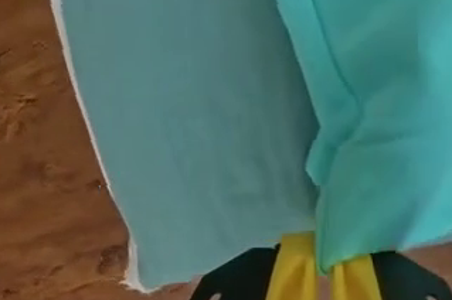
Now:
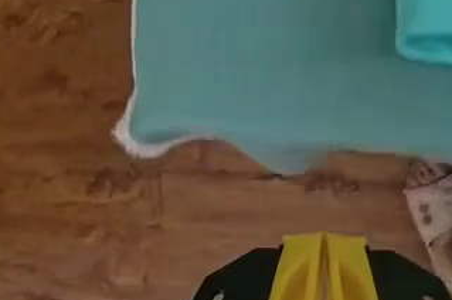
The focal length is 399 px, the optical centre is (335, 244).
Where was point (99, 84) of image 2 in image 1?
[77, 164]
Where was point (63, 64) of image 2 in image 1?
[38, 160]
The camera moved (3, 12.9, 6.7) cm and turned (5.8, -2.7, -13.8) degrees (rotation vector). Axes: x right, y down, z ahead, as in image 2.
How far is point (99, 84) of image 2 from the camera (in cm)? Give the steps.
Same point in image 1: (77, 164)
Lens distortion: too large to triangulate
Estimated depth ≈ 66.2 cm
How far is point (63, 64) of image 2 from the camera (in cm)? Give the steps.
Same point in image 1: (38, 160)
Lens distortion: too large to triangulate
Estimated depth ≈ 65.2 cm
